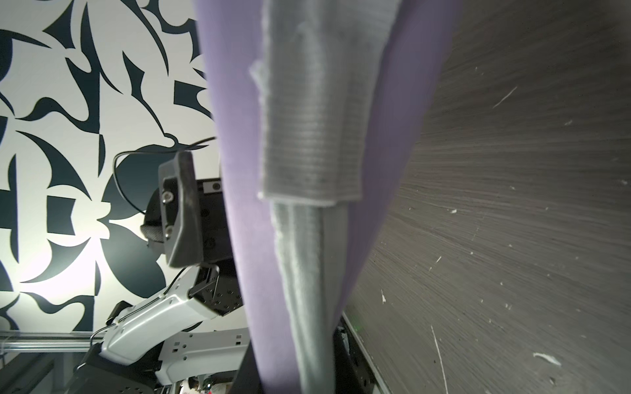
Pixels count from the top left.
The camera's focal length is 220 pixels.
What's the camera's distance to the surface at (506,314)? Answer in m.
0.195 metres

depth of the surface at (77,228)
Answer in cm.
58.8 centimetres

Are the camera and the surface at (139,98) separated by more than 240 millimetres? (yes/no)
yes

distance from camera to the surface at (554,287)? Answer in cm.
16.7 centimetres

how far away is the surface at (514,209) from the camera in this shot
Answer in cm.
19.8 centimetres

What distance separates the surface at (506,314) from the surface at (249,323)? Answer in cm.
24.3 centimetres

